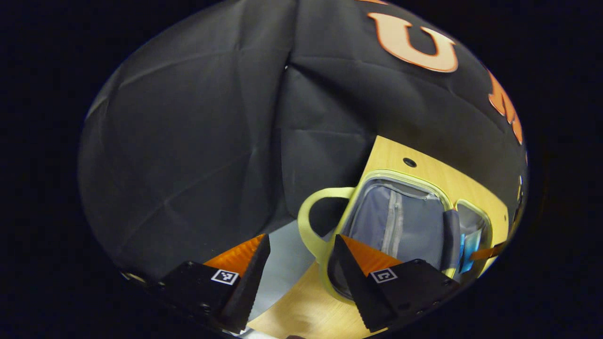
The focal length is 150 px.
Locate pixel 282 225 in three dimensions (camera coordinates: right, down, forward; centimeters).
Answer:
(-12.5, 40.9, 96.4)

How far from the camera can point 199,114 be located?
1.160 ft

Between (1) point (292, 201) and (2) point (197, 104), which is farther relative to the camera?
(1) point (292, 201)

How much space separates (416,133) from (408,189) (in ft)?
1.189

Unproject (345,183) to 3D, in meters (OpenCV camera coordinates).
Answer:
(0.230, 0.065, 0.764)

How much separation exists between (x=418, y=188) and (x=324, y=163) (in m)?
0.479

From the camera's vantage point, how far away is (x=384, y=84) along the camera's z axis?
0.395 m

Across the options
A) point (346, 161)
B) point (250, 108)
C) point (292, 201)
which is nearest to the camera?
point (250, 108)

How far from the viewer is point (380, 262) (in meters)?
0.076

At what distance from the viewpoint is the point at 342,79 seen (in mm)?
457

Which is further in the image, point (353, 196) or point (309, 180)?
point (309, 180)

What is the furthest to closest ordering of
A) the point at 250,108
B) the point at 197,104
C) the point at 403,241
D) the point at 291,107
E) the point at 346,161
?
the point at 346,161
the point at 291,107
the point at 250,108
the point at 197,104
the point at 403,241

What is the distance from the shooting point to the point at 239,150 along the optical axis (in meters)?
0.532

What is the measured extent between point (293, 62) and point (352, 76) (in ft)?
0.808

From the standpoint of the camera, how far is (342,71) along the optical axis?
42.9 cm

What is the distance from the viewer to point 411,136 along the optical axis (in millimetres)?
496

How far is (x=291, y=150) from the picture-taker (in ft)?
2.337

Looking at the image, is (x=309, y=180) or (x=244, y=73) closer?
(x=244, y=73)

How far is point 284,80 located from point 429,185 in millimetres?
645

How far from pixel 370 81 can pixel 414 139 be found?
1.070 ft

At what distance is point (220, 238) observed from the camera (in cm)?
61.8

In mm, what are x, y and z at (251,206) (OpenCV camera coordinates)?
(-249, 193, 705)

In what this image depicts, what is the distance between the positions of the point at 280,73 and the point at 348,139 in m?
0.439
